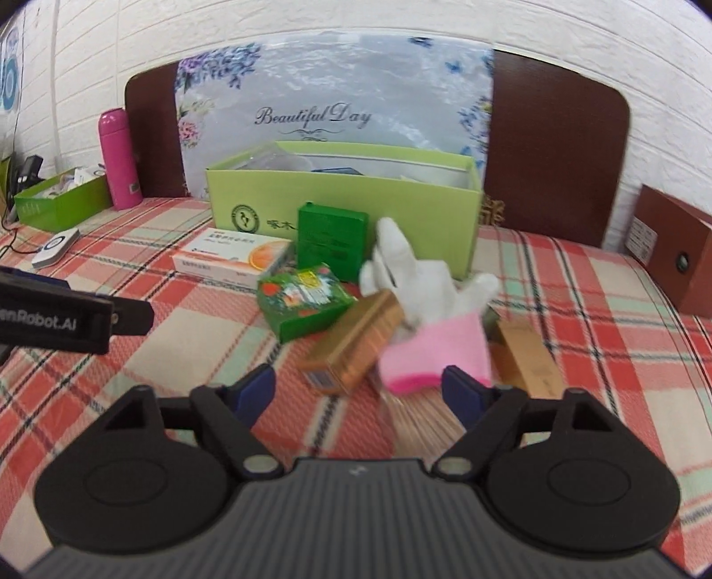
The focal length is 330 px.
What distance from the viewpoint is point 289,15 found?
1.147ft

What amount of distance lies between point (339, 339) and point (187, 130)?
1.551 feet

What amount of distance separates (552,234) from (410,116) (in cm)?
25.6

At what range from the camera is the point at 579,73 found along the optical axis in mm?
288

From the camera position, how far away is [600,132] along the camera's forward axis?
1.040 feet

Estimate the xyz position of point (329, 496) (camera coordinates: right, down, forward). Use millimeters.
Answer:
(-5, 35, 48)

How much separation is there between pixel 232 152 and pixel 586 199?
0.529 metres

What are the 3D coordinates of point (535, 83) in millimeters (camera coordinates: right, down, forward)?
(227, -260, 315)

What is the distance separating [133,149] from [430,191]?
58.9 centimetres

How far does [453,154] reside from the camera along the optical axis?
1.238ft

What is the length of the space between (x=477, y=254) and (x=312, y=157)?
0.254 metres

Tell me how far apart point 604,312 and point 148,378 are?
40.4cm

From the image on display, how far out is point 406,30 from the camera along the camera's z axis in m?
0.337

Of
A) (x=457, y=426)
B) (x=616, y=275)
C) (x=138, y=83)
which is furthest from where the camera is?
(x=138, y=83)

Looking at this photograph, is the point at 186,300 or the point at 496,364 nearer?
the point at 496,364

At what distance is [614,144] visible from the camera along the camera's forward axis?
1.041ft

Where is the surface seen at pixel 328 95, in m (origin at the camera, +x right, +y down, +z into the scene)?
(-0.038, -0.257, 0.388)

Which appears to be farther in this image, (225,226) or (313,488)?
(225,226)

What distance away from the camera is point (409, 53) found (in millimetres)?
336

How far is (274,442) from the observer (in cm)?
16.6

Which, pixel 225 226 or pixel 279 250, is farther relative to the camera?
pixel 225 226

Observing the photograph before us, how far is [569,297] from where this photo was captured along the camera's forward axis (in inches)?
11.05

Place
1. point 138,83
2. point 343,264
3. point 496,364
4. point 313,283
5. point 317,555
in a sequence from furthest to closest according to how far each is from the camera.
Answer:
point 138,83 → point 343,264 → point 313,283 → point 496,364 → point 317,555
